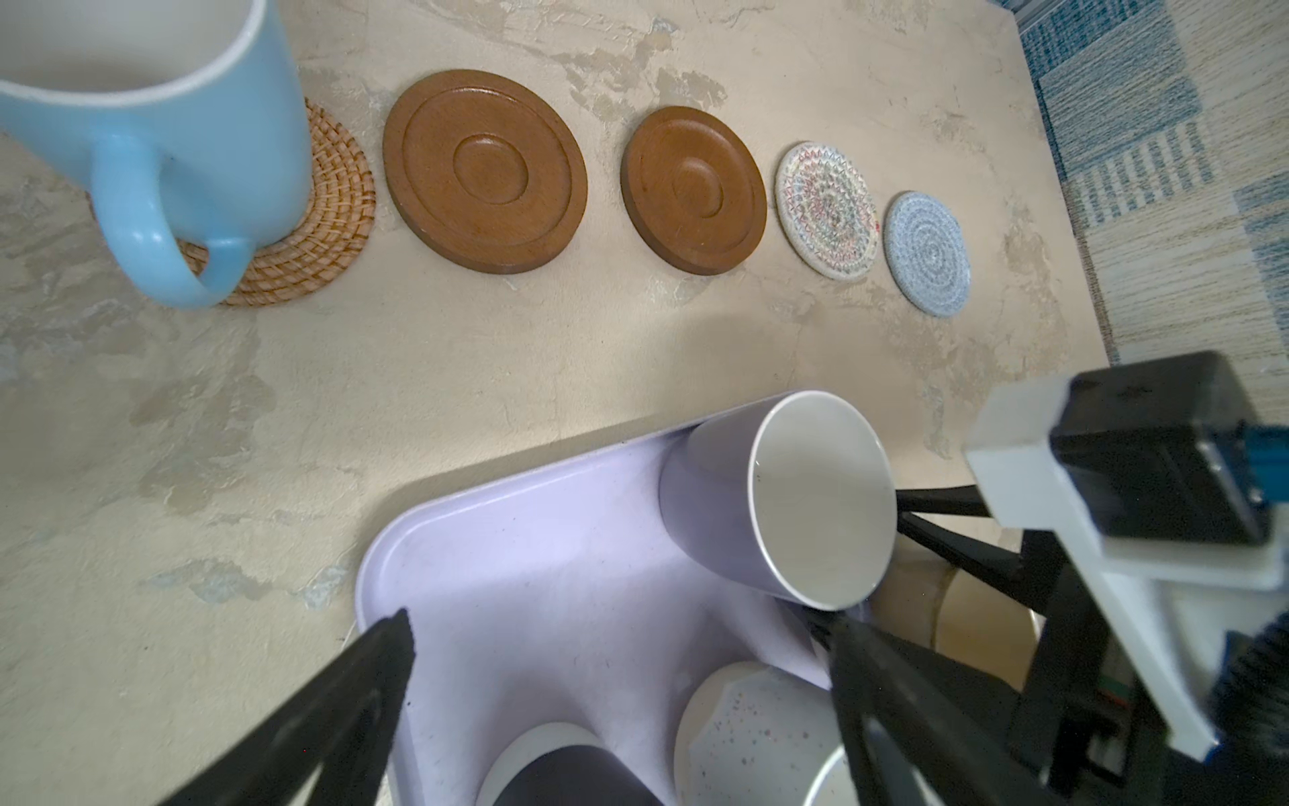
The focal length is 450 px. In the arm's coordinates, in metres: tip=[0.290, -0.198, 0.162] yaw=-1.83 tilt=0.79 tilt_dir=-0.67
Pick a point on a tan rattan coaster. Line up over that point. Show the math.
Tan rattan coaster: pixel (297, 264)
Spot straight below the gripper: (505, 570)
Gap right in the image: about -0.102 m
Gap up in the image: about 0.132 m
Image right, in the arm's axes = (cos(yaw), sin(yaw)) = (cos(-1.83), sin(-1.83)) = (-0.256, -0.967)
Image up, in the arm's axes = (-sin(yaw), cos(yaw)) = (0.967, -0.256)
Move = gap right * image right + gap up * image up = -0.102 * (-0.256, -0.967) + 0.132 * (0.967, -0.256) = (0.154, 0.065) m
Goal = tip + move = (0.290, -0.198) + (0.154, 0.065) = (0.444, -0.133) m
Distance to move = sqrt(0.154^2 + 0.065^2) = 0.167 m
Lined up before moving (within 0.02 m)? 0.167 >= 0.02, so no
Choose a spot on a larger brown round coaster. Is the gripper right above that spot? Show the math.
Larger brown round coaster: pixel (485, 169)
Spot straight below the gripper: (505, 570)
Gap right in the image: about -0.022 m
Gap up in the image: about 0.199 m
Image right, in the arm's axes = (cos(yaw), sin(yaw)) = (cos(-1.83), sin(-1.83)) = (-0.256, -0.967)
Image up, in the arm's axes = (-sin(yaw), cos(yaw)) = (0.967, -0.256)
Move = gap right * image right + gap up * image up = -0.022 * (-0.256, -0.967) + 0.199 * (0.967, -0.256) = (0.198, -0.030) m
Goal = tip + move = (0.290, -0.198) + (0.198, -0.030) = (0.488, -0.228) m
Distance to move = sqrt(0.198^2 + (-0.030)^2) = 0.200 m
Lined up (within 0.02 m)? 0.200 >= 0.02, so no
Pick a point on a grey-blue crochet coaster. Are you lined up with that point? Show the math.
Grey-blue crochet coaster: pixel (924, 233)
Spot straight below the gripper: (505, 570)
Gap right in the image: about 0.346 m
Gap up in the image: about 0.244 m
Image right, in the arm's axes = (cos(yaw), sin(yaw)) = (cos(-1.83), sin(-1.83)) = (-0.256, -0.967)
Image up, in the arm's axes = (-sin(yaw), cos(yaw)) = (0.967, -0.256)
Move = gap right * image right + gap up * image up = 0.346 * (-0.256, -0.967) + 0.244 * (0.967, -0.256) = (0.147, -0.397) m
Goal = tip + move = (0.290, -0.198) + (0.147, -0.397) = (0.437, -0.595) m
Distance to move = sqrt(0.147^2 + (-0.397)^2) = 0.423 m
Lined up (within 0.02 m)? 0.423 >= 0.02, so no
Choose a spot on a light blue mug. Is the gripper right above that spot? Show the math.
Light blue mug: pixel (150, 93)
Spot straight below the gripper: (505, 570)
Gap right in the image: about -0.110 m
Gap up in the image: about 0.123 m
Image right, in the arm's axes = (cos(yaw), sin(yaw)) = (cos(-1.83), sin(-1.83)) = (-0.256, -0.967)
Image up, in the arm's axes = (-sin(yaw), cos(yaw)) = (0.967, -0.256)
Move = gap right * image right + gap up * image up = -0.110 * (-0.256, -0.967) + 0.123 * (0.967, -0.256) = (0.147, 0.075) m
Goal = tip + move = (0.290, -0.198) + (0.147, 0.075) = (0.437, -0.123) m
Distance to move = sqrt(0.147^2 + 0.075^2) = 0.165 m
Lined up (within 0.02 m)? 0.165 >= 0.02, so no
